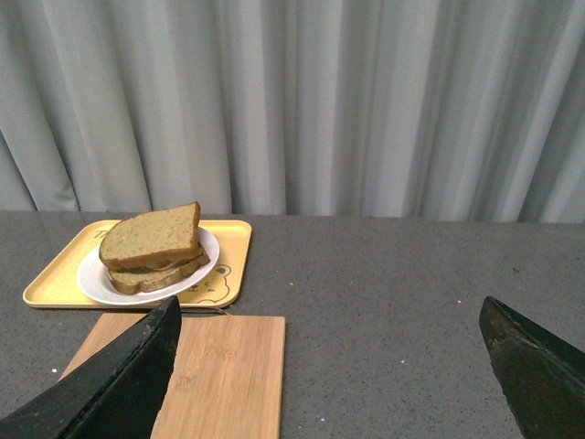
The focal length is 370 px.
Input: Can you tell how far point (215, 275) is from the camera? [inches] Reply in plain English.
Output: Looking through the camera, point (215, 275) is about 22 in away.
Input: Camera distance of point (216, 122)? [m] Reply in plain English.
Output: The z-distance from the camera to point (216, 122) is 0.64 m.
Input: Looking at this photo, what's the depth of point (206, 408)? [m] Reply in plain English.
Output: From the lens, point (206, 408) is about 0.35 m away.
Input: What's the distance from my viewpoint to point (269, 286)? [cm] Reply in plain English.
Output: Point (269, 286) sits 54 cm from the camera.
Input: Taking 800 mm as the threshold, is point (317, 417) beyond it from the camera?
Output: No
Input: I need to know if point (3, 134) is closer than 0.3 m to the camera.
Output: No
